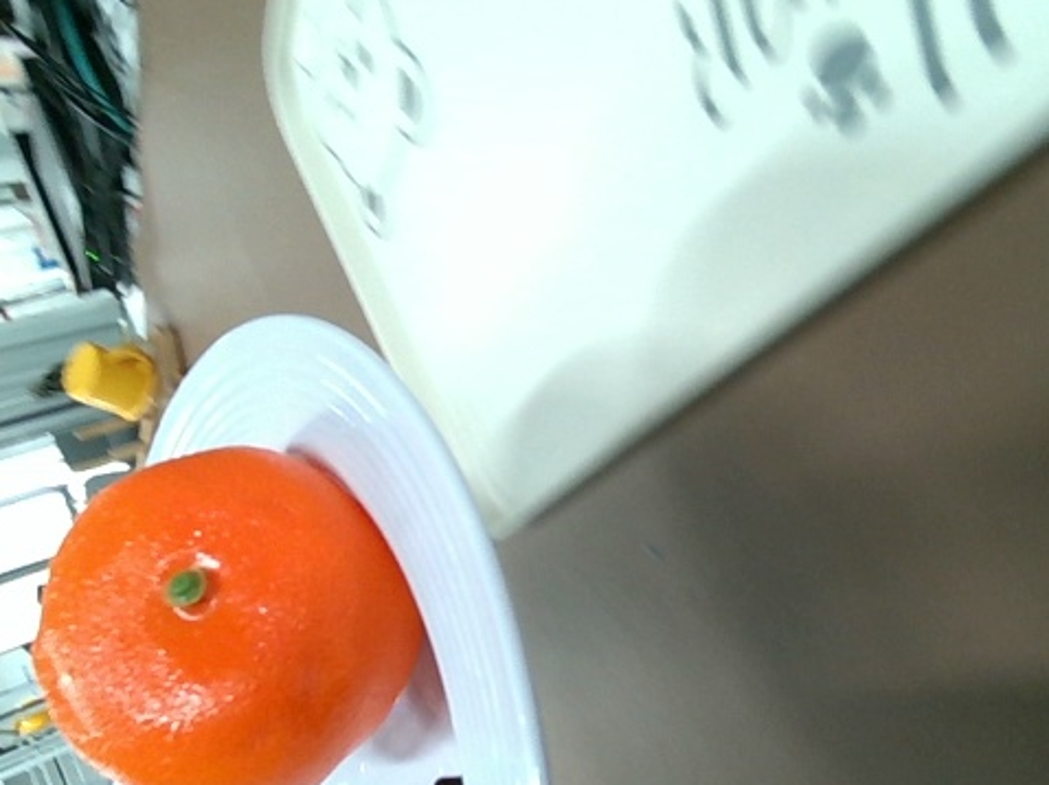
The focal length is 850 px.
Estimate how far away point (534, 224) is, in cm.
29.6
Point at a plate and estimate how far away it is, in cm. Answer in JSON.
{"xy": [292, 384], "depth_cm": 18.1}
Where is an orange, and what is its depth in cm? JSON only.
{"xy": [229, 636], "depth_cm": 15.1}
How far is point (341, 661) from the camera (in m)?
0.158
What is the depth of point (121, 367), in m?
0.962
